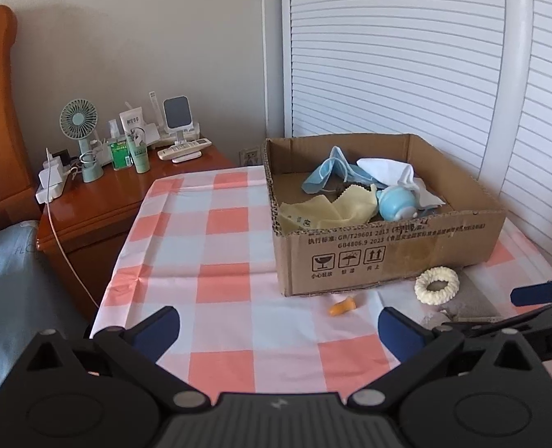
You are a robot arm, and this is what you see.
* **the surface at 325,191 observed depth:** 41.8 cm
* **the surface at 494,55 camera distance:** 37.0 cm
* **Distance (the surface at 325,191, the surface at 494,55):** 40.2 cm
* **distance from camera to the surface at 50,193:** 59.3 cm
